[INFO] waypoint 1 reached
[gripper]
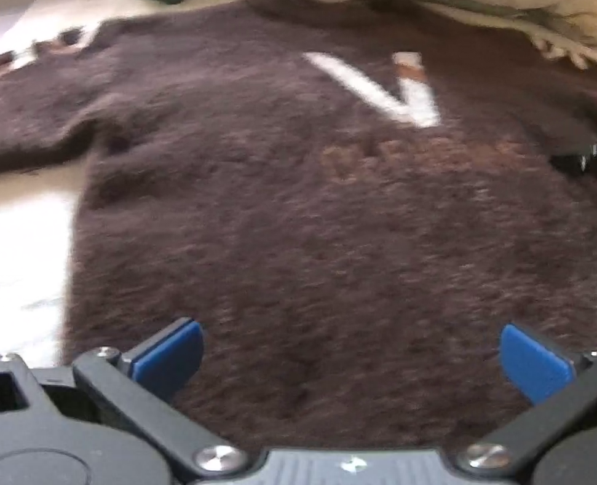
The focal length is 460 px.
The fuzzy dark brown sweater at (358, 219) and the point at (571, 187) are 16 cm apart.
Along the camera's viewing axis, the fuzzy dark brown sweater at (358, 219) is 23 cm out.
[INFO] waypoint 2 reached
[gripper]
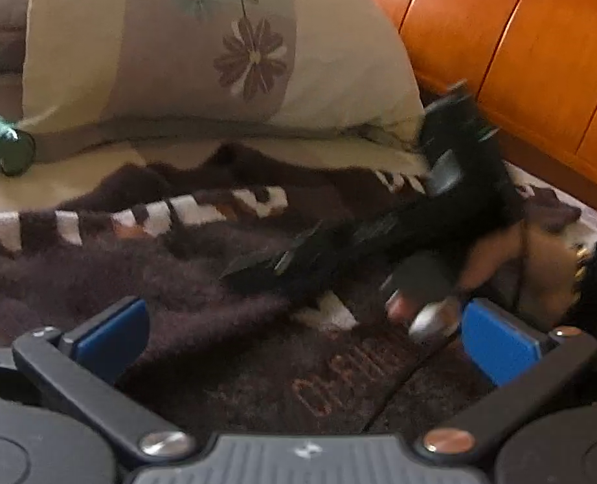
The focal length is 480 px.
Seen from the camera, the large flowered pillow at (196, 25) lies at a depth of 52 cm.
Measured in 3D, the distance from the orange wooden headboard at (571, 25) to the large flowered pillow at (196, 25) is 77 cm.
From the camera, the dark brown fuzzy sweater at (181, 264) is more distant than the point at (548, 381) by 30 cm.
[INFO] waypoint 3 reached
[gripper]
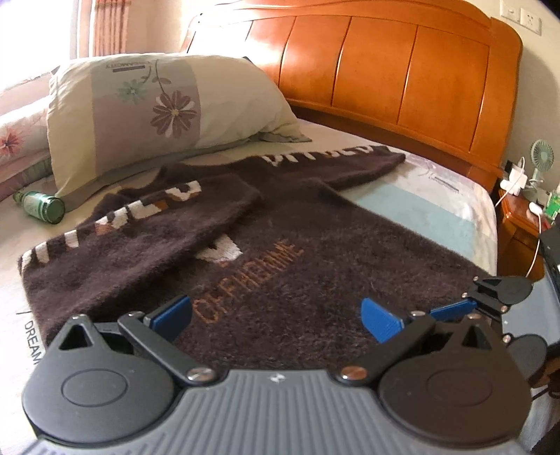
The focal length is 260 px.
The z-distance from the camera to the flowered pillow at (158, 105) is 45 cm.
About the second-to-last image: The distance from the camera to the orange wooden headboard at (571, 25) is 81 cm.
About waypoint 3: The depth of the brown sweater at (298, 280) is 28 cm.
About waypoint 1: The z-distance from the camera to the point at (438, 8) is 53 cm.
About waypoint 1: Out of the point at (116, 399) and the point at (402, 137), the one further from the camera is the point at (402, 137).
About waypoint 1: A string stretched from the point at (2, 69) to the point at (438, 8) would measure 52 cm.
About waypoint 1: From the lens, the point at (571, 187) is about 27 cm away.
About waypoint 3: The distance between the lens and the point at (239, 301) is 25 cm.
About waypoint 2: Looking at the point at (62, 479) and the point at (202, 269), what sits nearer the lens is the point at (62, 479).
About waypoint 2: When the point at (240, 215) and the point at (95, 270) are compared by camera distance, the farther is the point at (240, 215).
